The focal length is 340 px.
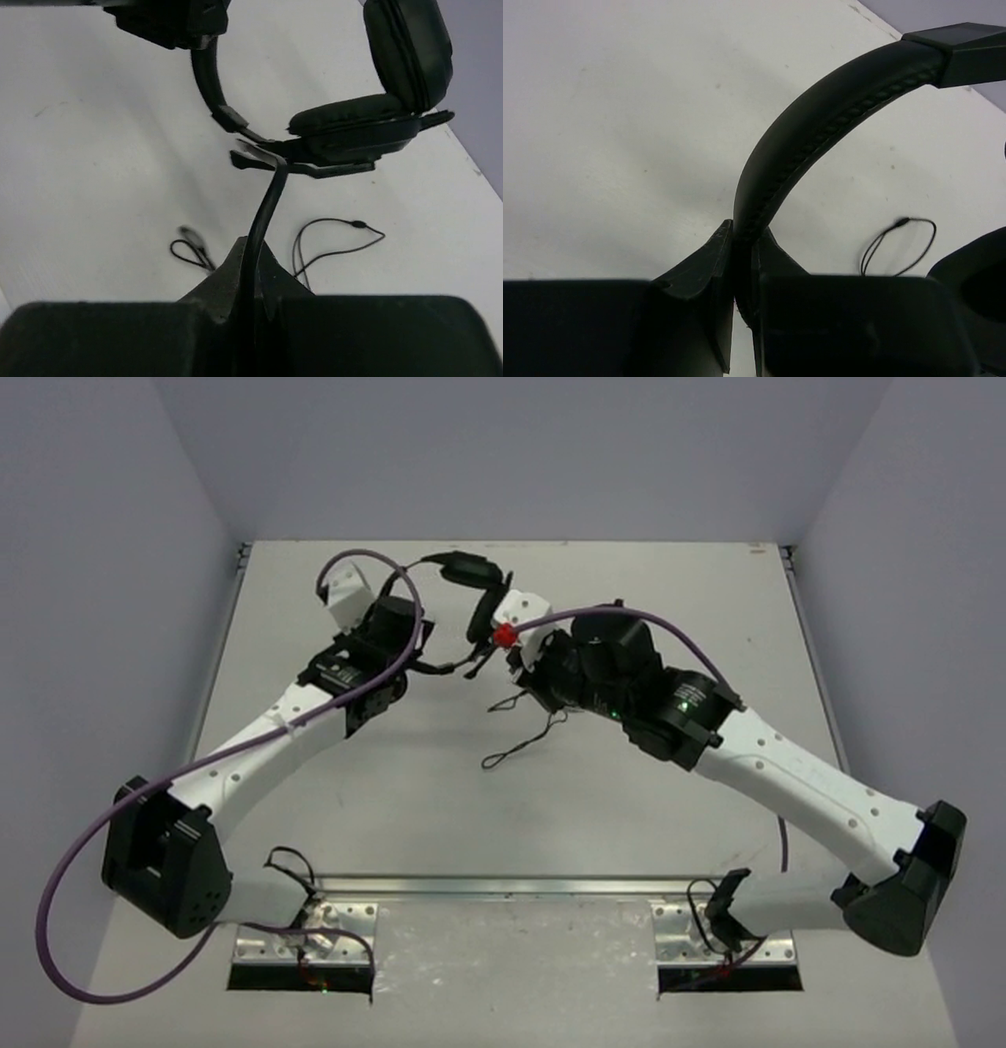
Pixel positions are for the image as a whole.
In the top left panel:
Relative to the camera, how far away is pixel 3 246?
0.376m

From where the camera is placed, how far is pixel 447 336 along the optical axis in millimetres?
31

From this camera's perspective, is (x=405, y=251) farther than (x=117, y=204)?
Yes

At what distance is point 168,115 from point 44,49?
18.7cm

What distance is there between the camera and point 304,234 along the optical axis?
473 mm

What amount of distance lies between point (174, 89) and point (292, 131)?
0.927ft

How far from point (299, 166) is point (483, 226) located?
17.81 inches

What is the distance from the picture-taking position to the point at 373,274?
48.4 centimetres

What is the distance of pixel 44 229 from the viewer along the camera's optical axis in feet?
1.285

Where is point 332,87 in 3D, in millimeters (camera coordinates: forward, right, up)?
(559, 135, 168)

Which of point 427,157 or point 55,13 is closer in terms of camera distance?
point 55,13

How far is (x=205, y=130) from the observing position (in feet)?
1.572

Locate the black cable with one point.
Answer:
[268, 198]

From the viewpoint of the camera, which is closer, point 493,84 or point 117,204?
point 117,204

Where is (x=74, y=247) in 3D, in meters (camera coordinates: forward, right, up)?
(0.394, -0.208, -0.069)

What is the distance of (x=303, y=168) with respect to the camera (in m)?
0.280

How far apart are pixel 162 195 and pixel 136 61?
0.664 ft

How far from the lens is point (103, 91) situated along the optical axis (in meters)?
0.457
